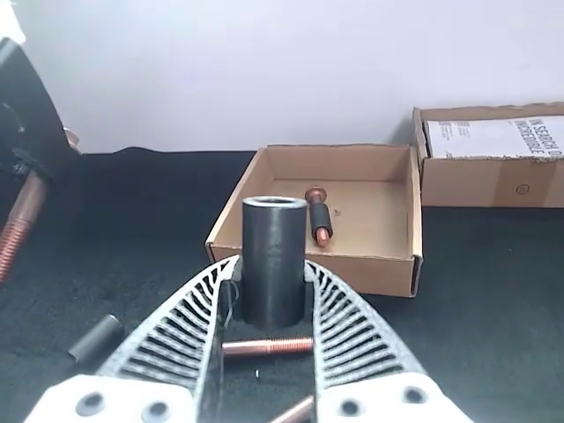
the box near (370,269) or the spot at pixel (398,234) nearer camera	box near (370,269)
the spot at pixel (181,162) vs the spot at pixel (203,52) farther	spot at pixel (181,162)
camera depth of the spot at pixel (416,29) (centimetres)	40.0
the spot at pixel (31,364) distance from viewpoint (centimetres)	30.5
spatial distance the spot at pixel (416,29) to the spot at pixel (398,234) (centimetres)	21.0
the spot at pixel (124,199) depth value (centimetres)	48.6
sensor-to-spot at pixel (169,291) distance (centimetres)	34.4
